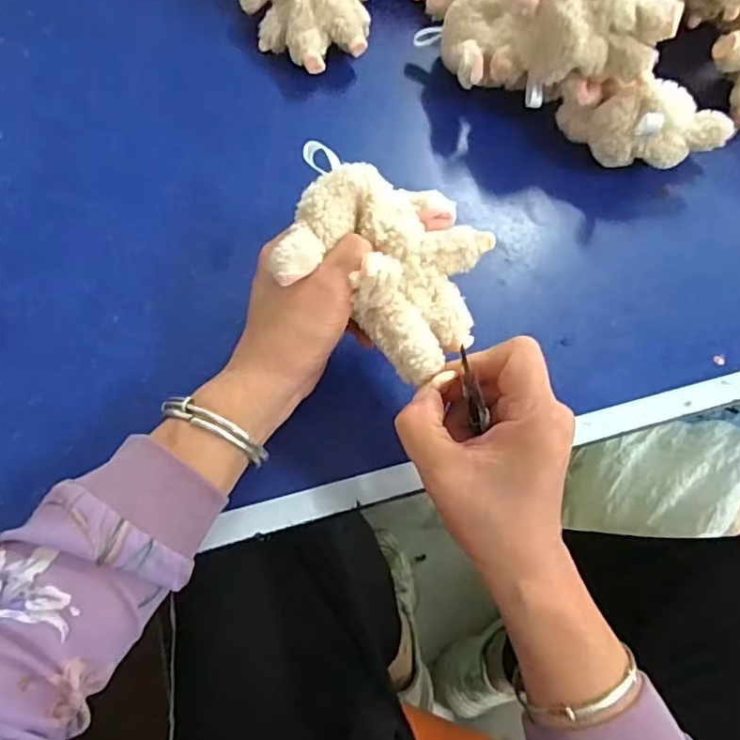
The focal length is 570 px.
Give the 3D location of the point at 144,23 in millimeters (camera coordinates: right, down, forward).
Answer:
(-209, -320, 512)

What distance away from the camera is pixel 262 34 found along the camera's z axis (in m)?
0.498

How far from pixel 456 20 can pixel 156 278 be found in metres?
0.327

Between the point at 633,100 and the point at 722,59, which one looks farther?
the point at 722,59

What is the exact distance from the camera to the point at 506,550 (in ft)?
0.955

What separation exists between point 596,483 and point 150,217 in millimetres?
647

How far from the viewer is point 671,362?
0.432 m

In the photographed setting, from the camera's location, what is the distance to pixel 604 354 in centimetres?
42.7

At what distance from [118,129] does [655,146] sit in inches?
16.98

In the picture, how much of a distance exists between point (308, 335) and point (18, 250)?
24.9 centimetres

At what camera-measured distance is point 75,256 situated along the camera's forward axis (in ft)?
1.347

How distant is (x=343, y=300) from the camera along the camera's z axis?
0.319 m

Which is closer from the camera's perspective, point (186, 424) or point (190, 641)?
point (186, 424)

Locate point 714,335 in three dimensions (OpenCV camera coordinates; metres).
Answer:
(0.258, -0.026, 0.441)

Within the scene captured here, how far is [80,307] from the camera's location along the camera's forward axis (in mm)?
397

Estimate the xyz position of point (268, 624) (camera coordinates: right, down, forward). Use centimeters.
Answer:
(-8.4, 20.8, 46.8)

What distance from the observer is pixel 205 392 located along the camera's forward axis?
0.320 metres

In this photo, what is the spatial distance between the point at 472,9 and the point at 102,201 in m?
0.339

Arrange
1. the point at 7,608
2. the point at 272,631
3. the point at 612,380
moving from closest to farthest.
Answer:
the point at 7,608, the point at 612,380, the point at 272,631

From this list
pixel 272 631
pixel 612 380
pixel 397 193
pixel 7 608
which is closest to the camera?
pixel 7 608

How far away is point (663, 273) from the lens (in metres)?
0.459

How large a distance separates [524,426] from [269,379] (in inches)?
5.45

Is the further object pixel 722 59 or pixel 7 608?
pixel 722 59
